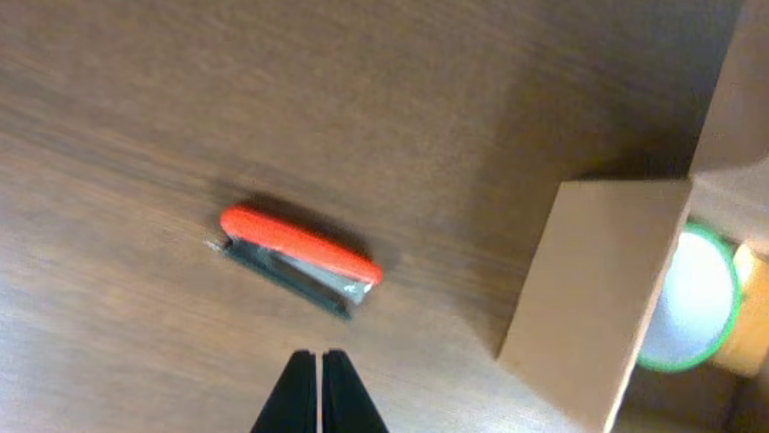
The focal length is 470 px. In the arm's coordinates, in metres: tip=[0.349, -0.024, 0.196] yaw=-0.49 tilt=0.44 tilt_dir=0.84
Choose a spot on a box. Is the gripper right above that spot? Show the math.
Box: pixel (618, 219)
Where the gripper would land: (289, 255)
Error right in the image ~ 0.181 m
Error up in the image ~ 0.025 m
Image right, in the arm's axes = (cos(yaw), sin(yaw)) = (cos(-0.49), sin(-0.49)) = (0.882, -0.471)
Image up, in the arm's axes = (-sin(yaw), cos(yaw)) = (0.471, 0.882)
Move = error right * image right + error up * image up = 0.181 * (0.882, -0.471) + 0.025 * (0.471, 0.882) = (0.171, -0.063) m
Goal = tip + move = (0.349, -0.024) + (0.171, -0.063) = (0.520, -0.087) m
Length of the move = sqrt(0.171**2 + (-0.063)**2) = 0.182 m
Lined up (within 0.02 m)? 0.182 >= 0.02, so no
